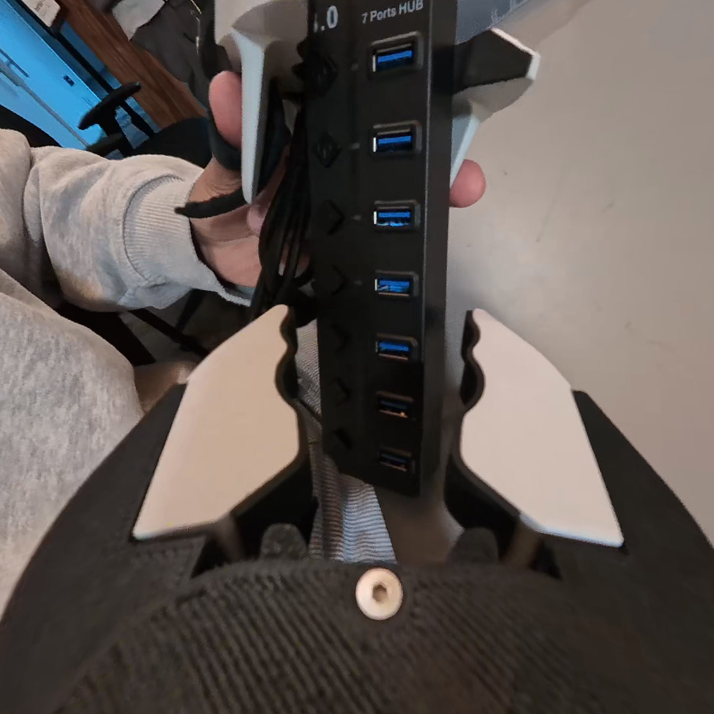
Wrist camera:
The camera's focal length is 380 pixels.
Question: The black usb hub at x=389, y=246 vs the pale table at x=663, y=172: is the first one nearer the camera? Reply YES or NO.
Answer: YES

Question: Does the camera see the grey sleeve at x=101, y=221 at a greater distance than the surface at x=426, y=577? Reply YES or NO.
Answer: YES

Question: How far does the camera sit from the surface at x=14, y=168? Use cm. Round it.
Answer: 29 cm

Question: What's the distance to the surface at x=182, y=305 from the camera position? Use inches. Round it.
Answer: 60 in

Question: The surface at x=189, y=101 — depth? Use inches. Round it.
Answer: 60 in

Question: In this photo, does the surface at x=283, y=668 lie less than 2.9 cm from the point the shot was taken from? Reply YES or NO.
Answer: NO

